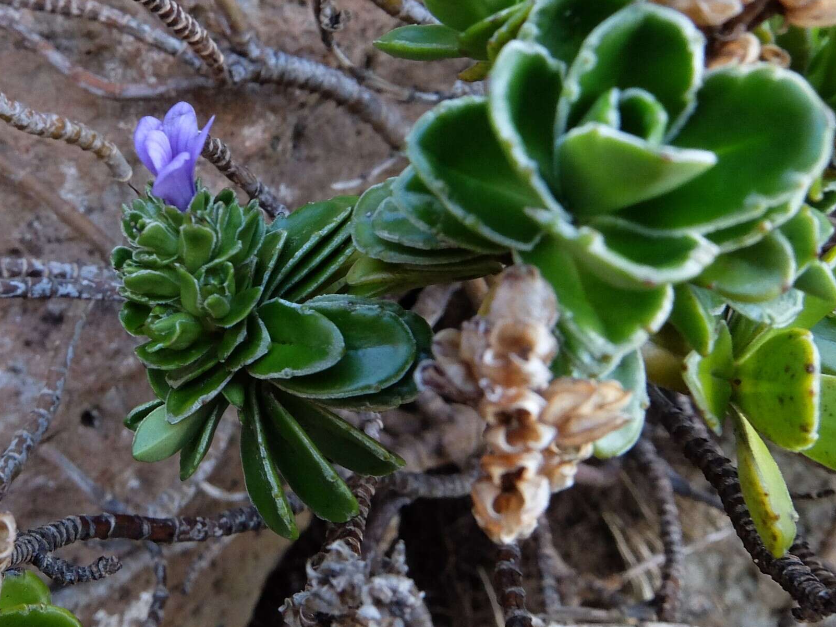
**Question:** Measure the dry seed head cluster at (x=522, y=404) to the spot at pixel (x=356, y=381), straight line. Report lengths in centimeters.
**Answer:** about 2.9 centimeters

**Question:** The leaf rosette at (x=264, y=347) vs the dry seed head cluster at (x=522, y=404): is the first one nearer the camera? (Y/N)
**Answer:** N

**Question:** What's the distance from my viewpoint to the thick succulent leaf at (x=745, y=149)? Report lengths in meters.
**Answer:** about 0.096 meters

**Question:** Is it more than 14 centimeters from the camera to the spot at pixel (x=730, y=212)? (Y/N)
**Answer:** N

